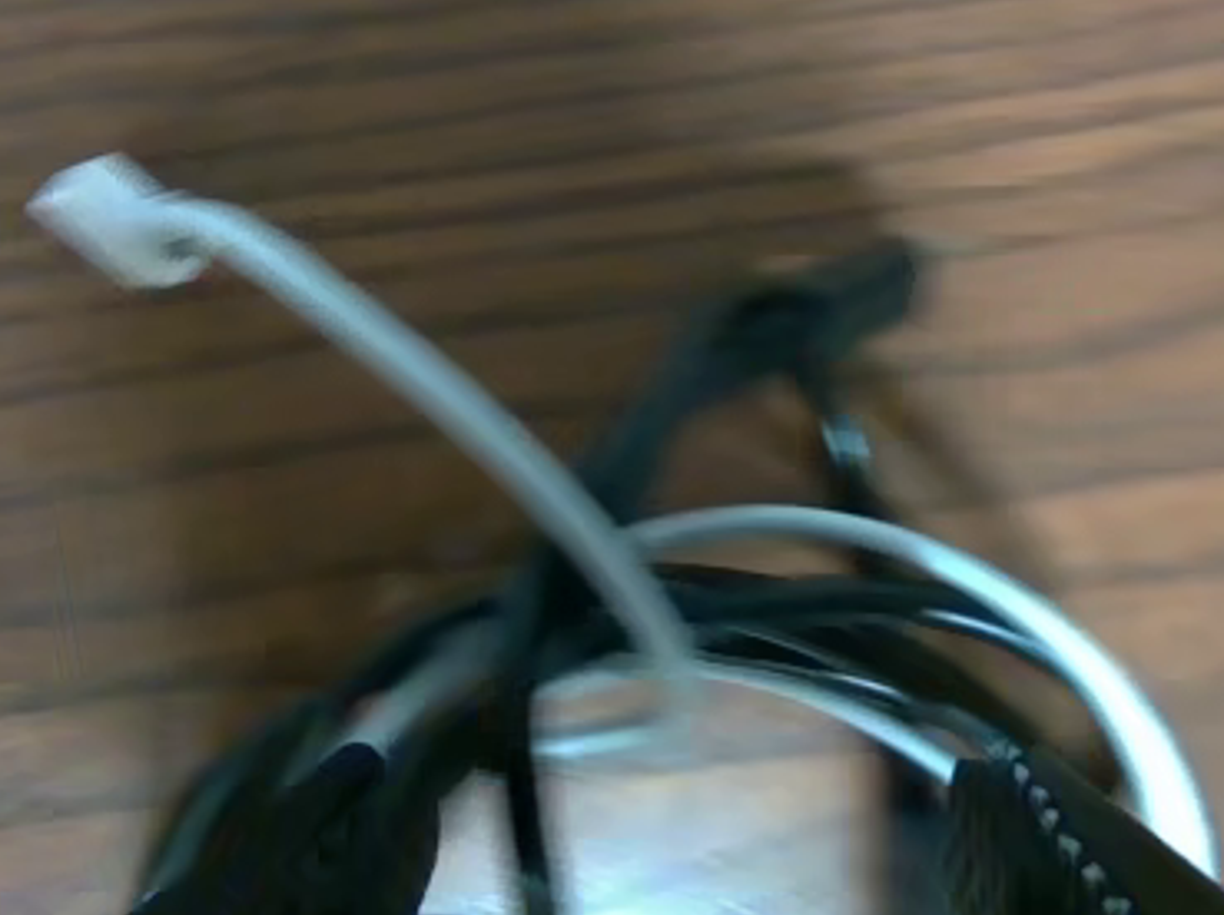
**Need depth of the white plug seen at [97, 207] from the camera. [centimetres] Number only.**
12.6

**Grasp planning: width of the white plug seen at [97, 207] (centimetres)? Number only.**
1.2

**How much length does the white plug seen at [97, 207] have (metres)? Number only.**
0.019

